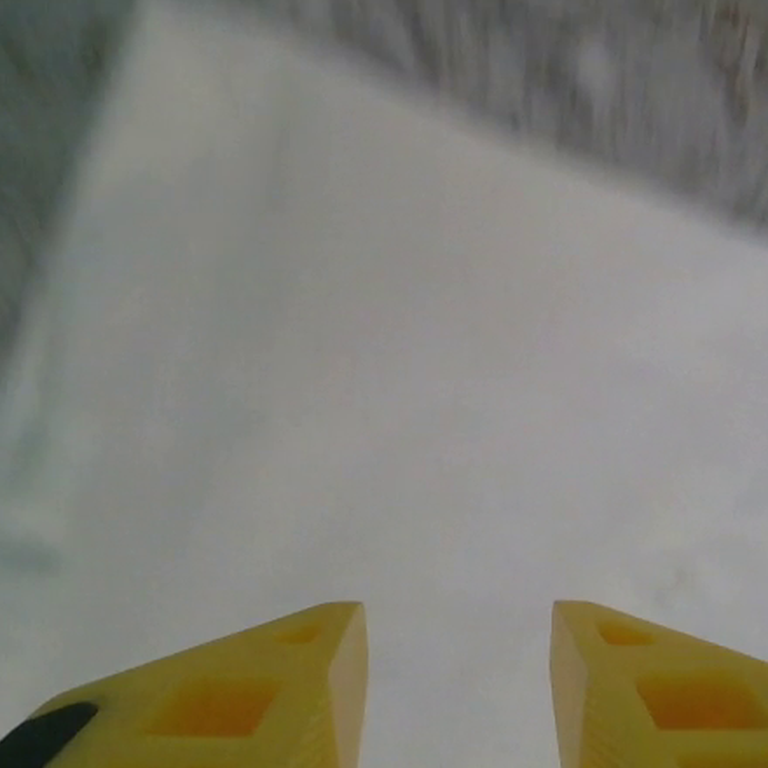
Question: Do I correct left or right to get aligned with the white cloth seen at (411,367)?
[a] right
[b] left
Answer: b

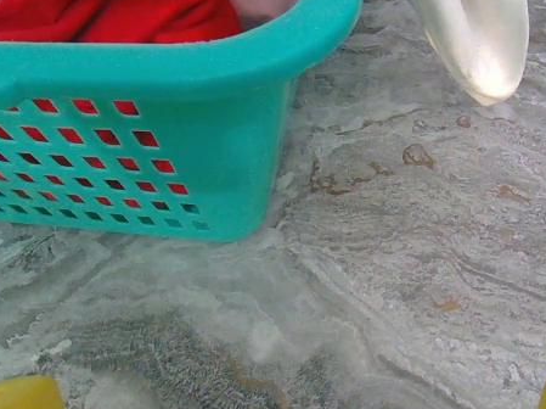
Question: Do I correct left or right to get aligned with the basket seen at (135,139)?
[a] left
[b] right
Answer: a

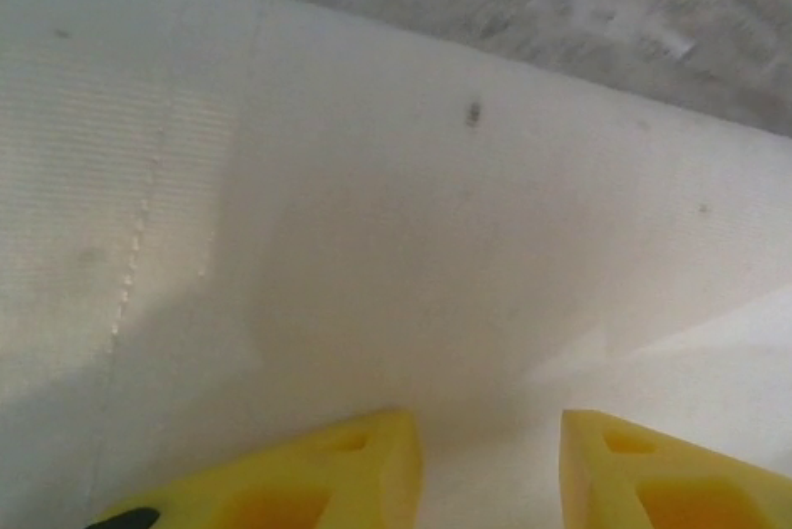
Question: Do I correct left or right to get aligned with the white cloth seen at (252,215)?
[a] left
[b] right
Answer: a

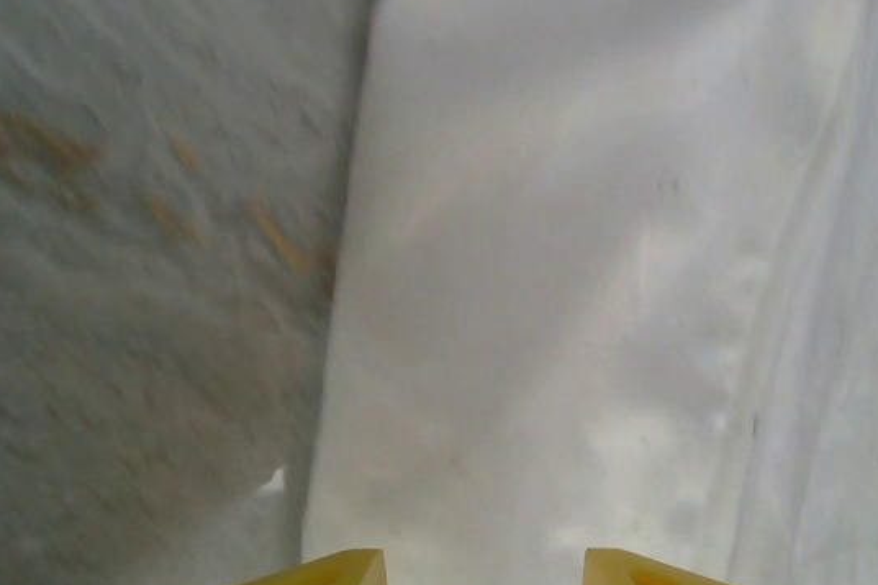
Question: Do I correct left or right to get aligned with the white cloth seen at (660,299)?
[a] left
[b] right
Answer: b

